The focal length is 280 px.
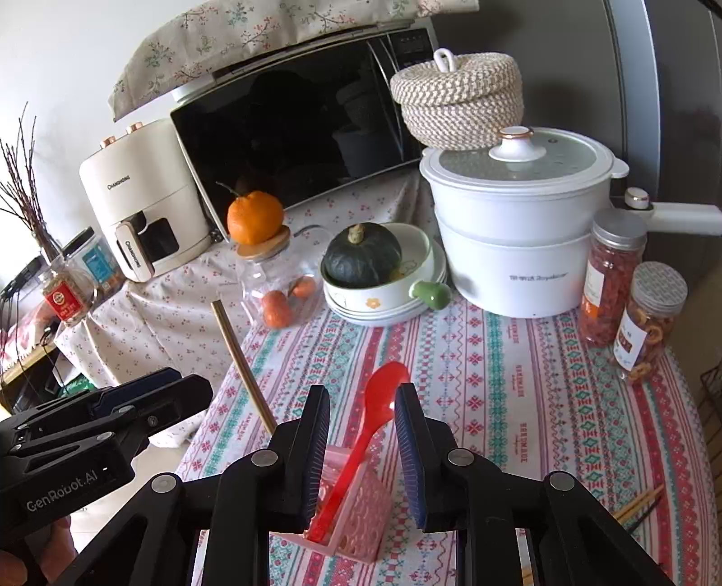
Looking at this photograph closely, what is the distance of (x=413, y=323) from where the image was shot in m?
0.439

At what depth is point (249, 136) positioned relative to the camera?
0.468m

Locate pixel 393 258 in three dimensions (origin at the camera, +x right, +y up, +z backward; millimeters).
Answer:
(40, 57, -423)

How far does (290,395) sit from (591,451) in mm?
348

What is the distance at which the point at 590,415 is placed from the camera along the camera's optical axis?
262 mm

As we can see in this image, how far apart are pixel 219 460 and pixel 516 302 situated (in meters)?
0.404

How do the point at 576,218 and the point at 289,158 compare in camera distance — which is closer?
the point at 576,218

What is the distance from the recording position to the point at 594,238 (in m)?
0.258

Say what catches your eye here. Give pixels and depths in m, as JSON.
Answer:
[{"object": "pink lattice utensil holder", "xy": [357, 519], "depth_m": 0.193}, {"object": "red plastic spoon", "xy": [384, 397], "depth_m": 0.196}, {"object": "wooden chopstick", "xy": [244, 361], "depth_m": 0.230}]

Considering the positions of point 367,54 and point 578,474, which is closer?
point 578,474

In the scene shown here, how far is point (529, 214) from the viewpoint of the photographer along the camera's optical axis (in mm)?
279

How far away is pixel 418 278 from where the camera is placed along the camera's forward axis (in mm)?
402

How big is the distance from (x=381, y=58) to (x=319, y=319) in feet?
1.469

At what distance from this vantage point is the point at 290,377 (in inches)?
16.61

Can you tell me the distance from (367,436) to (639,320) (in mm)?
258

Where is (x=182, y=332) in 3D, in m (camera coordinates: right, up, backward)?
(-0.397, -0.065, -0.657)

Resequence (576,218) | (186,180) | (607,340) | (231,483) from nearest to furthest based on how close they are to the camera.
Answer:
(231,483)
(576,218)
(607,340)
(186,180)

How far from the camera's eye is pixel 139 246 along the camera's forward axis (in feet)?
1.640
